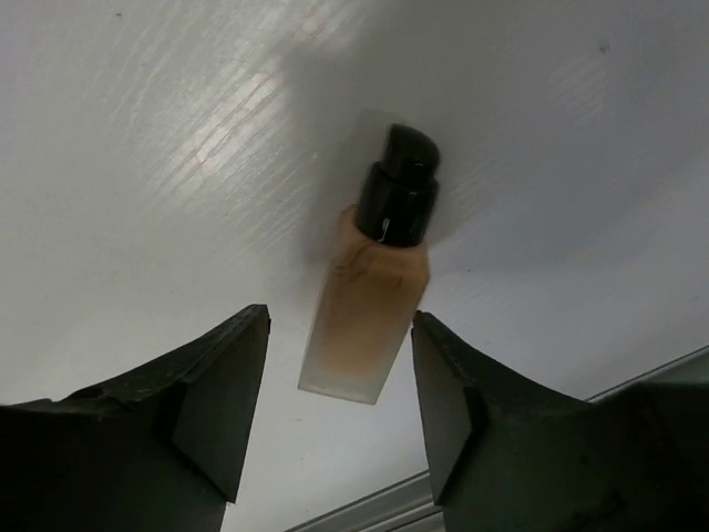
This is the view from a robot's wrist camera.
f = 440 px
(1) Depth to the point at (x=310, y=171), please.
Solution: The distance between the lens and the point at (x=310, y=171) is 149 millimeters.
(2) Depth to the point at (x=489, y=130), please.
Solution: The distance between the lens and the point at (x=489, y=130) is 138 millimeters.
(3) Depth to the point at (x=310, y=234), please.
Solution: The distance between the lens and the point at (x=310, y=234) is 163 millimeters.
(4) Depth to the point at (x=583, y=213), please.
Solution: The distance between the lens and the point at (x=583, y=213) is 152 millimeters.
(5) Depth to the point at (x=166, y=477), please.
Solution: The distance between the lens and the point at (x=166, y=477) is 73 millimeters.
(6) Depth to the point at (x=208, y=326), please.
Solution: The distance between the lens and the point at (x=208, y=326) is 192 millimeters.
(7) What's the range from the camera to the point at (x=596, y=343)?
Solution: From the look of it, the point at (x=596, y=343) is 185 millimeters from the camera.
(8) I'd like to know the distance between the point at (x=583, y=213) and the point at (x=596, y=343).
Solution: Taking depth into account, the point at (x=583, y=213) and the point at (x=596, y=343) are 65 millimeters apart.
